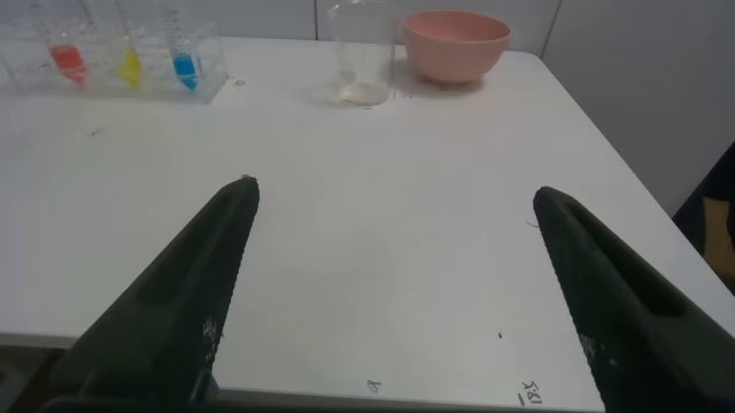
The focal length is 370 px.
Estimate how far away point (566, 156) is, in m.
0.404
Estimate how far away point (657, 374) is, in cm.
6.9
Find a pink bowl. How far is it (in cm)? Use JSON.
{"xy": [457, 32], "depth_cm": 57.0}
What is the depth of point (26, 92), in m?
0.474
